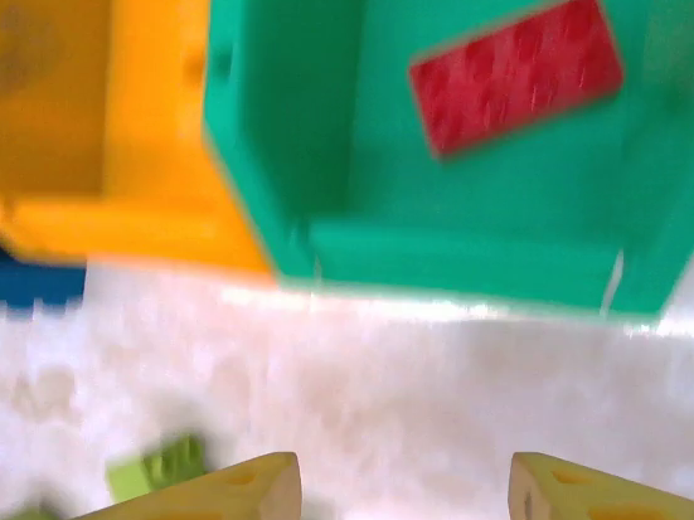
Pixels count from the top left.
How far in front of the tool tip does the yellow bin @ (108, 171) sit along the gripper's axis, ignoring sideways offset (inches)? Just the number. 6.1
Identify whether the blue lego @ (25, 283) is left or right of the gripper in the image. left
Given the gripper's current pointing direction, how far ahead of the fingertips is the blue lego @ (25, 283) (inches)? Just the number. 4.8
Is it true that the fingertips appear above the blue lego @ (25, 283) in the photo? no
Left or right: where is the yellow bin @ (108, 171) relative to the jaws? left
